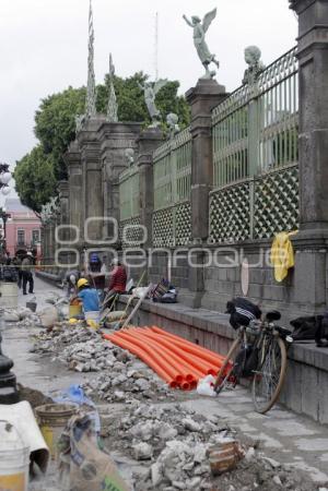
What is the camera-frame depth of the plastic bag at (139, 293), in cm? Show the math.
Edge pixels: (132, 291), (146, 291)
Actual size parallel to the image plane ~ 29.2 cm
Size in pixels = 146 - 132 = 14 px
Focal length ~ 760 px
Distance from the camera = focal length * actual size / size in pixels = 760 * 29.2 / 14 = 1585.1 cm
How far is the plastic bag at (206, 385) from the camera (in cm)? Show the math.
Edge pixels: (208, 374), (208, 396)
Actual size parallel to the image plane ~ 24.0 cm
Size in pixels = 396 - 374 = 22 px
Distance from the camera = focal length * actual size / size in pixels = 760 * 24.0 / 22 = 829.1 cm
